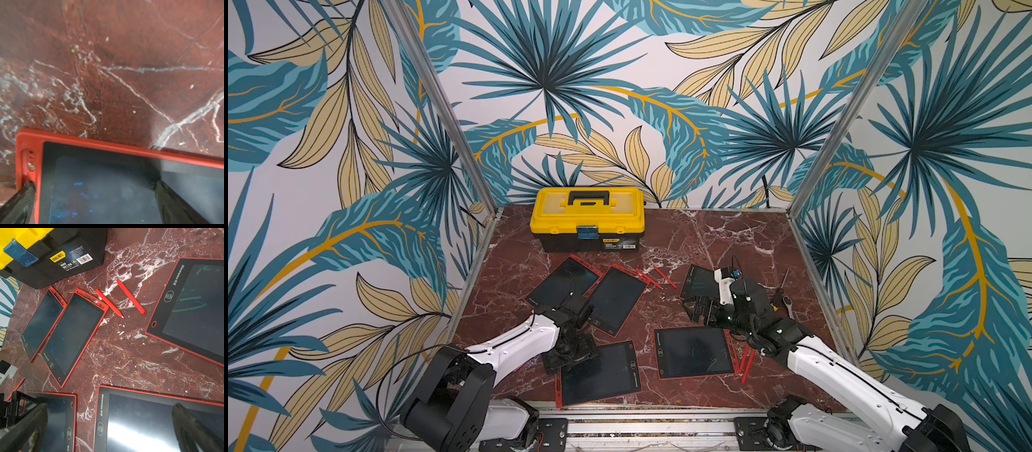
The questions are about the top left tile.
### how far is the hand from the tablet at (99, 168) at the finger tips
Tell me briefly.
About 2.0 centimetres from the tablet at (99, 168).

